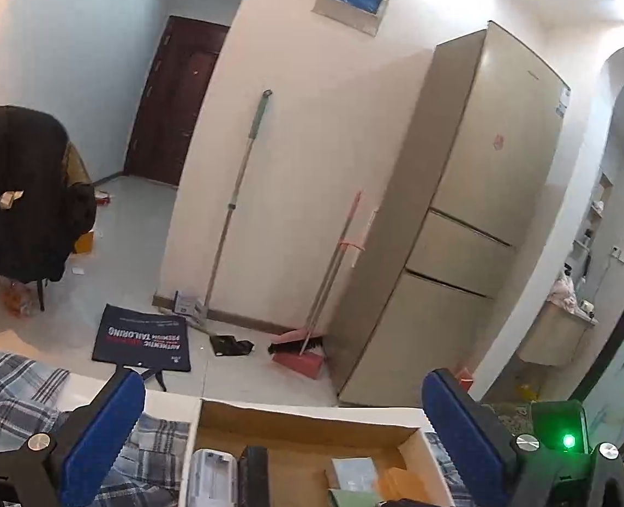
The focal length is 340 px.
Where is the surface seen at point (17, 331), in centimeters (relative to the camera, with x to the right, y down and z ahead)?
(-124.3, 31.2, 98.2)

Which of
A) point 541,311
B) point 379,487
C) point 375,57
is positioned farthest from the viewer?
point 541,311

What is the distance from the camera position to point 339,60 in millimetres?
1359

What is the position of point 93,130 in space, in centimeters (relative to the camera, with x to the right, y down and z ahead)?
(-201.9, -120.9, 251.7)

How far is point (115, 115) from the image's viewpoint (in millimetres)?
2898

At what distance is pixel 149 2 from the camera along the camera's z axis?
2423 mm

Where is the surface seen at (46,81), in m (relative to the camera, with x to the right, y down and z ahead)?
(-1.728, -1.205, 1.492)

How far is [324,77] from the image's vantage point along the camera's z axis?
137.7 cm

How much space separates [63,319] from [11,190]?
2.163 feet

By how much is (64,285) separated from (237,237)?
97.8 centimetres

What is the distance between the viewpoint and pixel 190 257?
1.567 meters

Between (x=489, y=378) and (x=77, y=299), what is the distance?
2293 millimetres

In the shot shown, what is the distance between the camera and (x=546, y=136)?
3.612 ft

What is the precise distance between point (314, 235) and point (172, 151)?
2.915 meters

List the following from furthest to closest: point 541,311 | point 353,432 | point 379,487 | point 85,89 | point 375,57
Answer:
point 85,89 > point 541,311 > point 375,57 > point 353,432 > point 379,487

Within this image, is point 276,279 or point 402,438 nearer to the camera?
point 402,438

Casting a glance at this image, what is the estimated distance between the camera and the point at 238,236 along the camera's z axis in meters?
1.566

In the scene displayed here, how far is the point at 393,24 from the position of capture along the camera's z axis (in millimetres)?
1320

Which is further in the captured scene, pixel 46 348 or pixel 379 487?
pixel 46 348

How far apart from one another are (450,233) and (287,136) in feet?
2.669

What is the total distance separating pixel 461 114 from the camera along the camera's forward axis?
1068 millimetres

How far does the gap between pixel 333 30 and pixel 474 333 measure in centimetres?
154.2

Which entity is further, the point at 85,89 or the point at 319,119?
the point at 85,89
